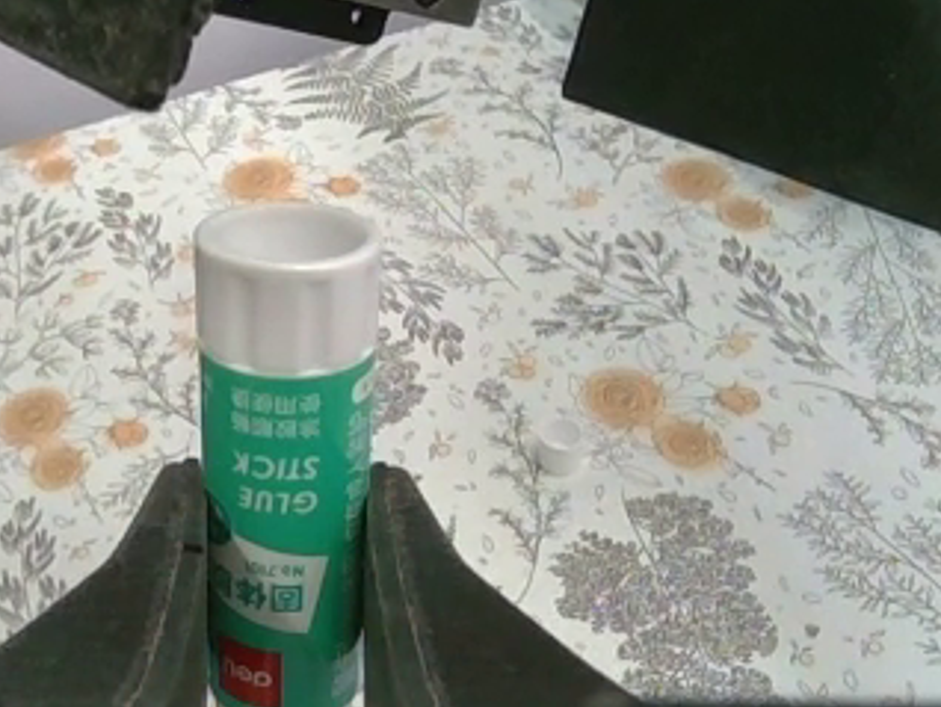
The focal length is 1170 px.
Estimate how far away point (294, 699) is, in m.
0.13
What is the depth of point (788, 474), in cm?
53.0
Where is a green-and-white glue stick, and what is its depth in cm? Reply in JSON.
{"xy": [288, 356], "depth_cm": 11.8}
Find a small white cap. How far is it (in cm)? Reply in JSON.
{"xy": [554, 457], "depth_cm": 54.6}
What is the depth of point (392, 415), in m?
0.59
